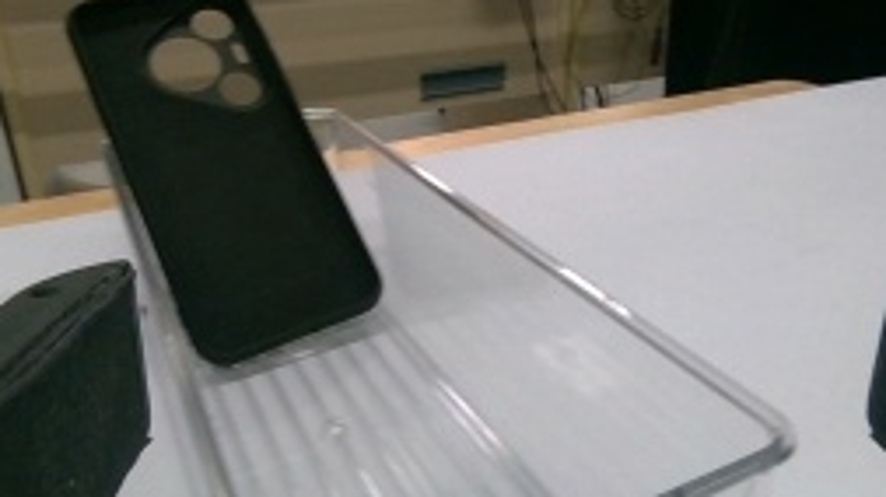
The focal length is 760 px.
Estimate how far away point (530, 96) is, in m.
1.758
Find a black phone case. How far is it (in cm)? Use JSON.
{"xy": [257, 239], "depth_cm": 30.4}
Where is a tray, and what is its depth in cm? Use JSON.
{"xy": [481, 460], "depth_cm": 24.0}
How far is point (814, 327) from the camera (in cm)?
31.0
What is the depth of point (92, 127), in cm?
138.6
